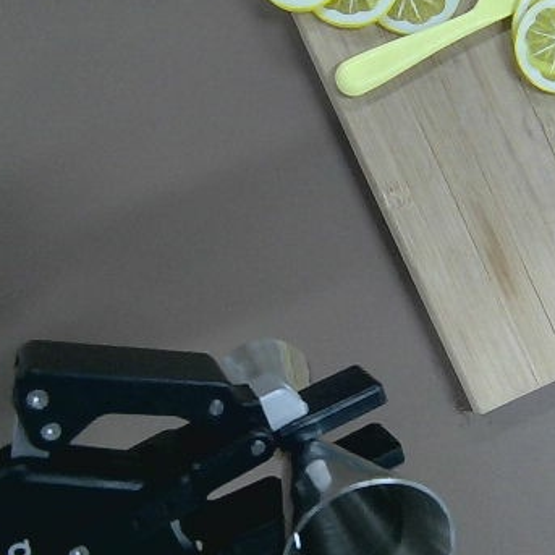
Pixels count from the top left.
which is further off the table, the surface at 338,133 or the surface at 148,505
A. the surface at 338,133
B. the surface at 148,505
B
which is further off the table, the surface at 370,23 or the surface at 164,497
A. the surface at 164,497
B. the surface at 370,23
A
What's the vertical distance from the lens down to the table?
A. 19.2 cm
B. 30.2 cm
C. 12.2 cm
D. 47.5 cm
D
